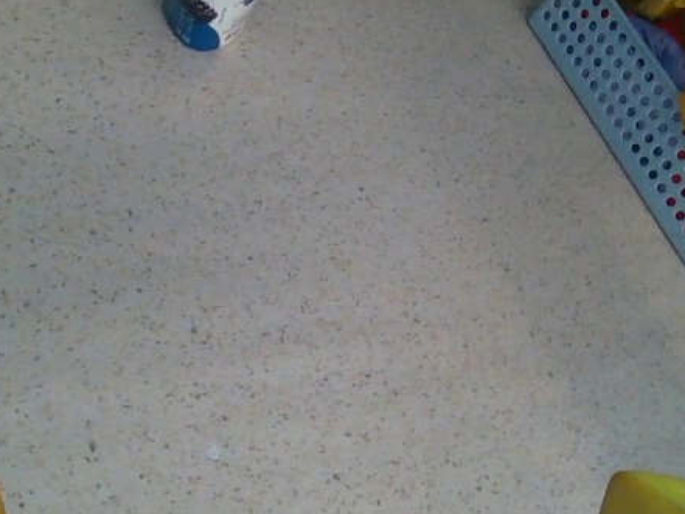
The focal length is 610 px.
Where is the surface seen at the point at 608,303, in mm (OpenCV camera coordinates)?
(214, 38, 506)

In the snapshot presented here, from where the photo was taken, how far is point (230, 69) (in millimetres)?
451

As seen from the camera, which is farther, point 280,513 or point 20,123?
point 20,123

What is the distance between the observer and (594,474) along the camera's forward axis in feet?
1.380

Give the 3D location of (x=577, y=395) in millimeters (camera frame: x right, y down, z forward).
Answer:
(168, 100, 447)

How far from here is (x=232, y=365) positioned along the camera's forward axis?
0.347 m

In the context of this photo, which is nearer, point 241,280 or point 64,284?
point 64,284

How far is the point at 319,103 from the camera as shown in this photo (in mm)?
473

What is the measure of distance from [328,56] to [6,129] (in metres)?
0.258

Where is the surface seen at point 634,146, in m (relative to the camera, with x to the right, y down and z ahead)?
(0.269, -0.102, 0.586)

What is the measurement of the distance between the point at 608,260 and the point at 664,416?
0.134 m

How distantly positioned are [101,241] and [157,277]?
0.039 meters

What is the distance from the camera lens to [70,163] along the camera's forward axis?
36.1 centimetres

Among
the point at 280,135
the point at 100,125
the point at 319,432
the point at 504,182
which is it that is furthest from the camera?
the point at 504,182

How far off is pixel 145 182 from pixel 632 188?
0.453 metres

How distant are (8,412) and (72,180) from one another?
14.3 centimetres

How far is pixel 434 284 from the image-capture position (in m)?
0.438

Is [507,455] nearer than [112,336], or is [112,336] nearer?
[112,336]

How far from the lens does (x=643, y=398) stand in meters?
0.475

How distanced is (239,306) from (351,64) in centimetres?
24.8

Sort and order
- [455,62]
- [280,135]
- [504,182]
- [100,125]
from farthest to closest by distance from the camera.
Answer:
1. [455,62]
2. [504,182]
3. [280,135]
4. [100,125]

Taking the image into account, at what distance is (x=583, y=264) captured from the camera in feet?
1.692

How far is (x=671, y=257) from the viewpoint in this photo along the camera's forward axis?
572 millimetres
